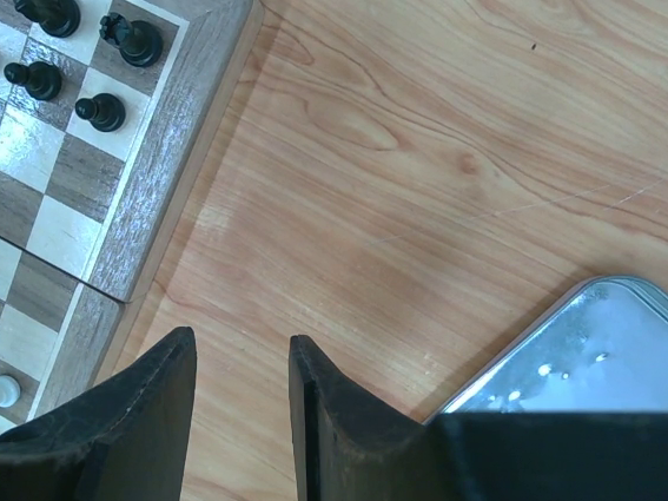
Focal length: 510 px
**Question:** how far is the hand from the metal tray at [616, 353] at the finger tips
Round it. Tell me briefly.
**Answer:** The metal tray at [616, 353] lies roughly 18 cm from the fingertips.

